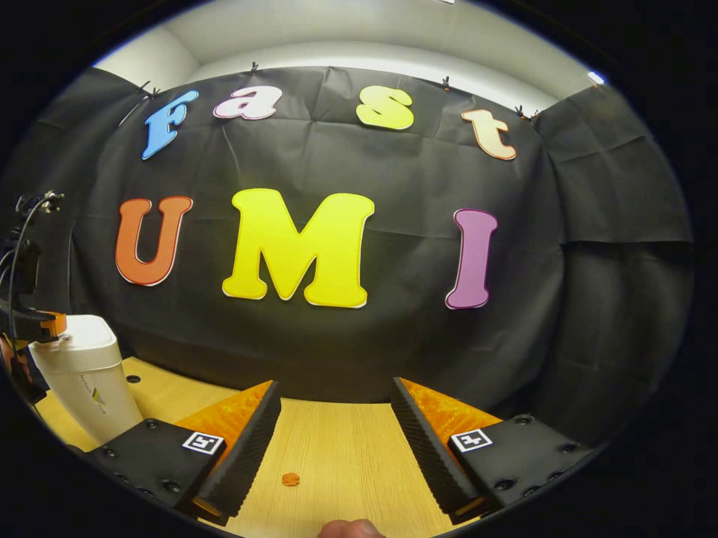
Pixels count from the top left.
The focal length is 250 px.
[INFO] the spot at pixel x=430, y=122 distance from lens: 650 mm
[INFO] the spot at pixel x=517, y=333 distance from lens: 615 mm
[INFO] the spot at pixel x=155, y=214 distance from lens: 494 mm
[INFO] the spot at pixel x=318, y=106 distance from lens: 602 mm
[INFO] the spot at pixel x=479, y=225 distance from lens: 596 mm
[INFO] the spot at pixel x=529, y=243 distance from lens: 631 mm
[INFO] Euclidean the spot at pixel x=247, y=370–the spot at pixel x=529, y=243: 951 mm
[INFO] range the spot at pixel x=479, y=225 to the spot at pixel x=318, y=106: 644 mm
